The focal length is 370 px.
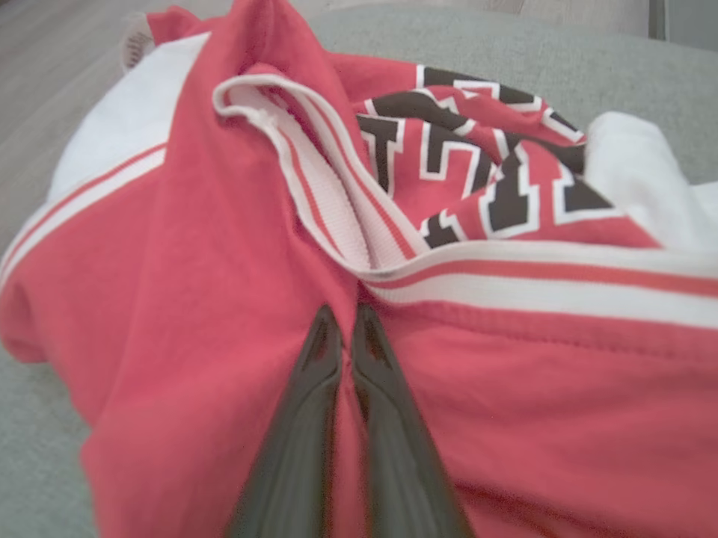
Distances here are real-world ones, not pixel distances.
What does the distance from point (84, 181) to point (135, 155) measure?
21 millimetres

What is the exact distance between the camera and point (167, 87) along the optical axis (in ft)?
0.486

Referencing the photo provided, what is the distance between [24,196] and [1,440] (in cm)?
79.4

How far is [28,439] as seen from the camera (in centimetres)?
11.7

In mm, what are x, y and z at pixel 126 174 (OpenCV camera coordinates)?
(-82, -33, 125)

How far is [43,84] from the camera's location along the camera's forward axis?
856 mm

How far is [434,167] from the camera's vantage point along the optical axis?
13.5 centimetres

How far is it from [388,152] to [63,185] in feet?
0.407

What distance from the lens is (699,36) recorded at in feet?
1.712

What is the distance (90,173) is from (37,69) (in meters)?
1.149

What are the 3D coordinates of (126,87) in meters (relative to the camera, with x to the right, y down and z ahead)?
(-0.102, -0.080, 0.157)

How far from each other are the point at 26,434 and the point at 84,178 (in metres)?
0.095

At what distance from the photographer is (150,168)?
12.4 cm

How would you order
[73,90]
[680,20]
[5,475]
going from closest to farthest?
[5,475] → [680,20] → [73,90]

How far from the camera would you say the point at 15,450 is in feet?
0.378

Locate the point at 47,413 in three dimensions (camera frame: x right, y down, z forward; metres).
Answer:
(-0.113, 0.052, 0.122)

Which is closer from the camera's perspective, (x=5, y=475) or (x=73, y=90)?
(x=5, y=475)

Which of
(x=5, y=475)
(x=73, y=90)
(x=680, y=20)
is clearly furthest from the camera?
(x=73, y=90)

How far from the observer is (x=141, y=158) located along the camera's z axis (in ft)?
0.422

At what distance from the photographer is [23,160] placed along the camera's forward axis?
0.725 metres

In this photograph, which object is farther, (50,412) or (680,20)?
(680,20)

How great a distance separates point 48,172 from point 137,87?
2.528 ft
